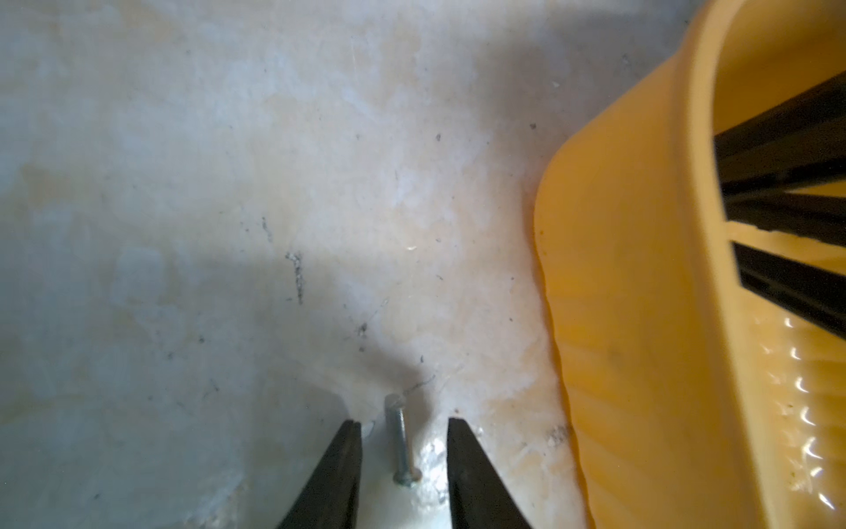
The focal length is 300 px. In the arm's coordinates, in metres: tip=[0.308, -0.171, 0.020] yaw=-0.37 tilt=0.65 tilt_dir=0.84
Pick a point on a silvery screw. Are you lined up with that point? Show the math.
Silvery screw: at (401, 442)
Spot straight below the gripper: (408, 423)
Error right in the picture ≈ -0.002 m
Error up in the picture ≈ -0.005 m
Picture right, in the arm's axes = (cos(yaw), sin(yaw)) = (cos(-0.37), sin(-0.37)) = (0.932, -0.362)
Picture up, in the arm's axes = (-sin(yaw), cos(yaw)) = (0.362, 0.932)
Move = error right × picture right + error up × picture up = -0.002 × (0.932, -0.362) + (-0.005) × (0.362, 0.932) = (-0.004, -0.004) m
New position = tip + move = (0.308, -0.171) + (-0.004, -0.004) = (0.304, -0.175) m
Distance to move = √((-0.004)² + (-0.004)²) = 0.006 m
Lined up (within 0.02 m)? 0.006 < 0.02, so yes
